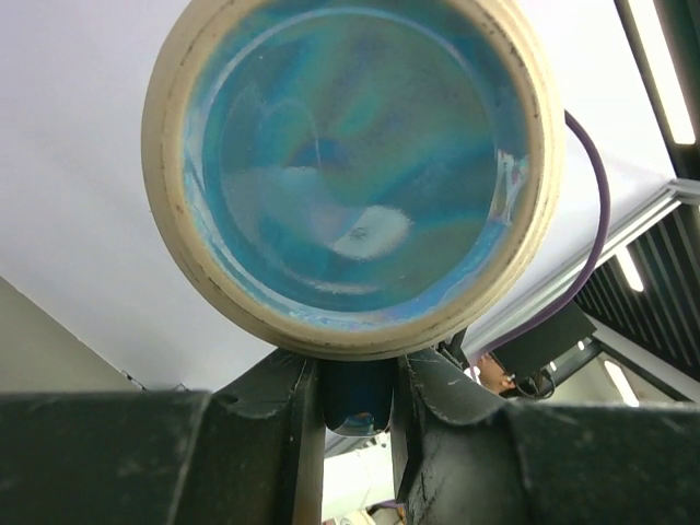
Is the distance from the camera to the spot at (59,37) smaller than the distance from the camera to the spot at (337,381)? no
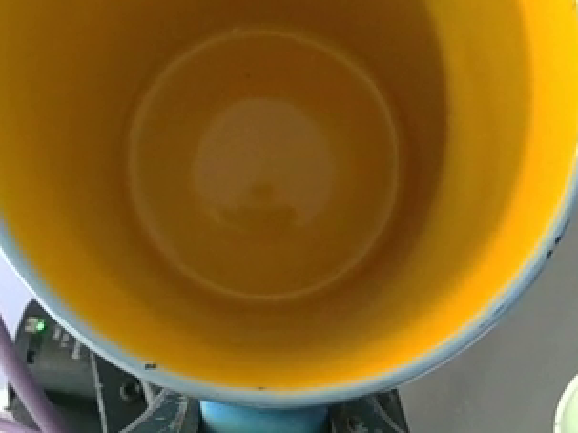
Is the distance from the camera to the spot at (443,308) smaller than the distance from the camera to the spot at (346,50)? yes
